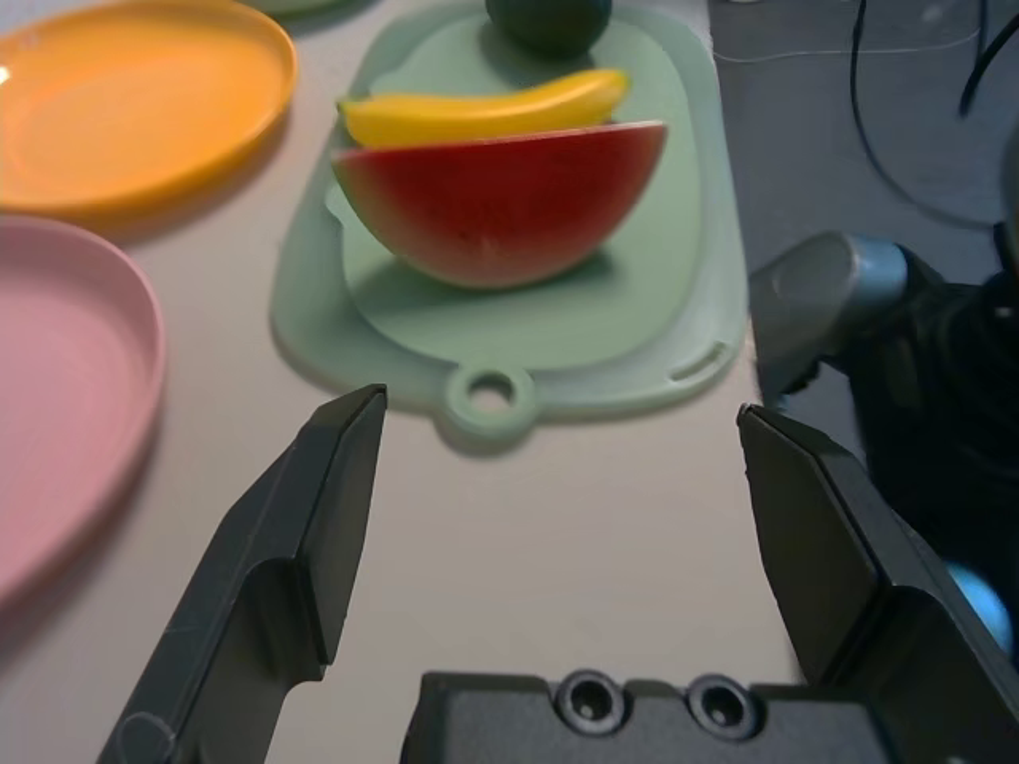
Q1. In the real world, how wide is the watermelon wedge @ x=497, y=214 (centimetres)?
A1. 6.0 cm.

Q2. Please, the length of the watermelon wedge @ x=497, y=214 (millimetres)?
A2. 108 mm.

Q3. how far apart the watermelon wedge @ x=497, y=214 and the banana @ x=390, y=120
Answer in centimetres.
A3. 10.6 cm.

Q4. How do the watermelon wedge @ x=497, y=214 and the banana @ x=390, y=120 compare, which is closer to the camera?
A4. The watermelon wedge.

